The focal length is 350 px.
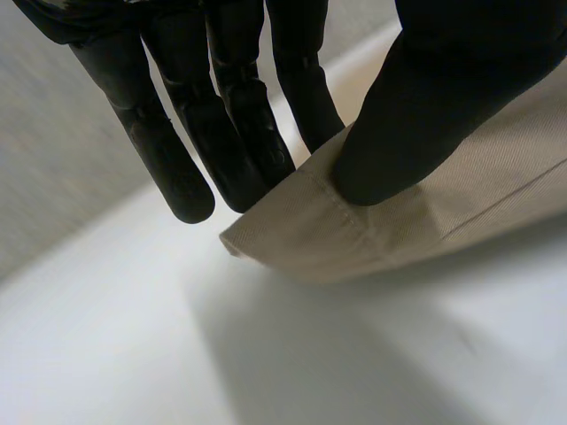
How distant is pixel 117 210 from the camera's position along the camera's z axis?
0.51 m

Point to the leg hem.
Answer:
(354, 230)

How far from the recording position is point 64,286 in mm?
369

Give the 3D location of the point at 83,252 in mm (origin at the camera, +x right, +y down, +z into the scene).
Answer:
(-249, 47, 429)

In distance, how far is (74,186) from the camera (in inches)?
20.11

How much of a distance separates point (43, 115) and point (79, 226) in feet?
0.54

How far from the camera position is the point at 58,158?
19.40 inches

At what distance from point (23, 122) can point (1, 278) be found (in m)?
0.23

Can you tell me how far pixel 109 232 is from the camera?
0.44 m

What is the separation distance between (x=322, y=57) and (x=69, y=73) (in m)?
0.41

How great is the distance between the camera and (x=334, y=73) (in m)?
0.58

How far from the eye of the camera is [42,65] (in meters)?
0.46

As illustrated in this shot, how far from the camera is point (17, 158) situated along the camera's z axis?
1.546ft

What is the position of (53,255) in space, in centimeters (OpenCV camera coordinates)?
(-31.9, 5.5, 47.7)

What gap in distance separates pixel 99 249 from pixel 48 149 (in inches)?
7.46
